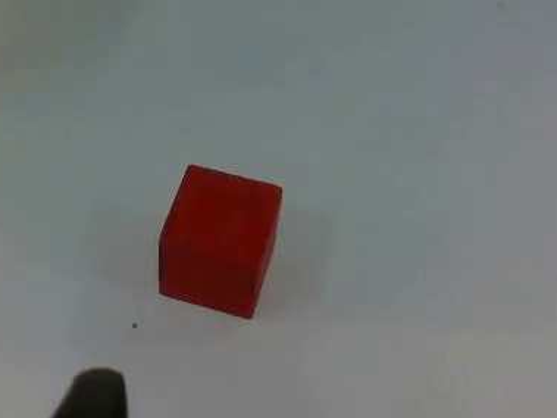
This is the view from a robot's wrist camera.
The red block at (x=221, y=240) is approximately 52 mm in width.
